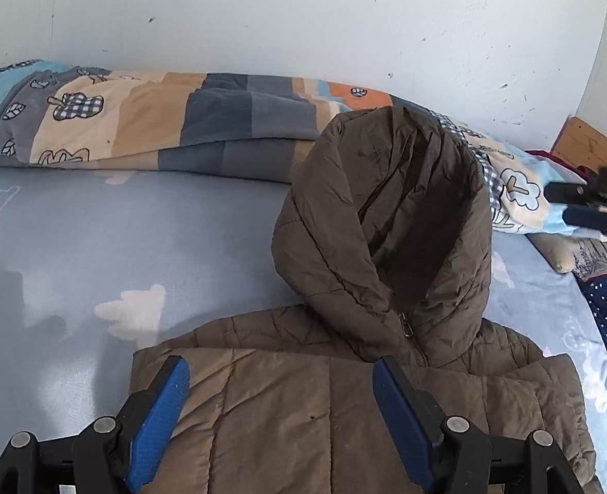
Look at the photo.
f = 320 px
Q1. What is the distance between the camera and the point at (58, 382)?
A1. 21.6 centimetres

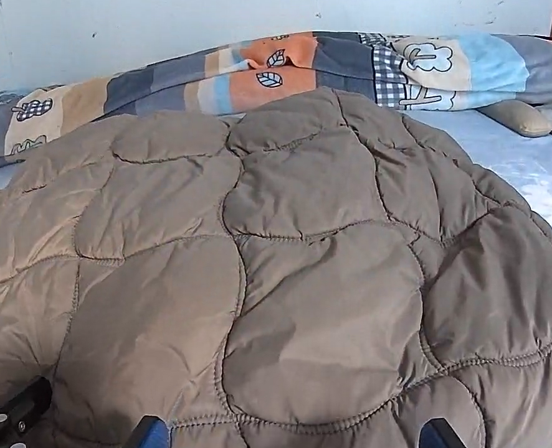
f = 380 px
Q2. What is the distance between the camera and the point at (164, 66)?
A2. 80.0 centimetres

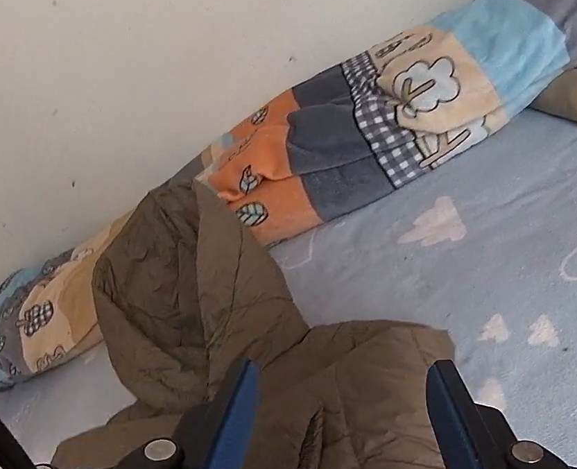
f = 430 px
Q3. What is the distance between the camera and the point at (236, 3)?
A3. 92.7 centimetres

